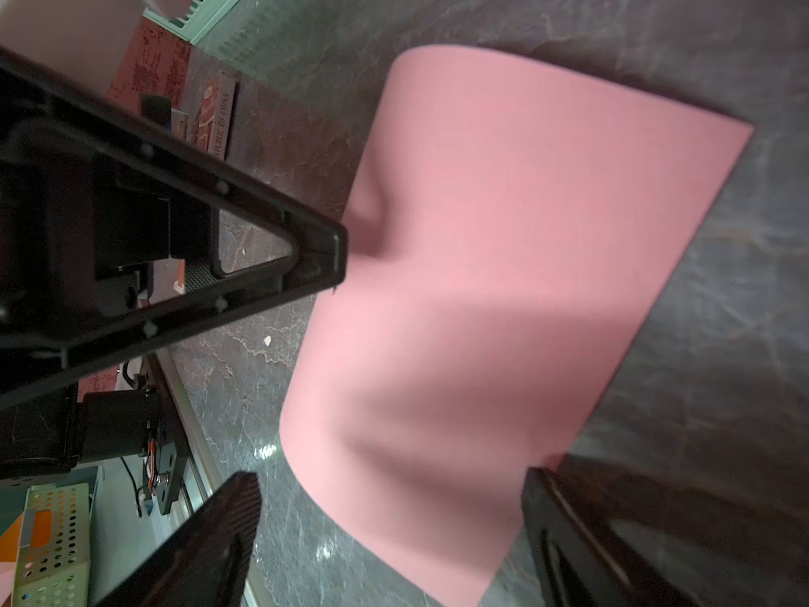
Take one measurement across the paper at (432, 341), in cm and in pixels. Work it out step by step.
True size ≈ 17.3 cm
Endpoints: (331, 517), (586, 75)
Size in the image = √((586 - 331)² + (517 - 75)²) = 510 px
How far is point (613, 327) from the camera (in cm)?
8.8
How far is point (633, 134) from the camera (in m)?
0.09
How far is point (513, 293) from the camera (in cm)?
10.0
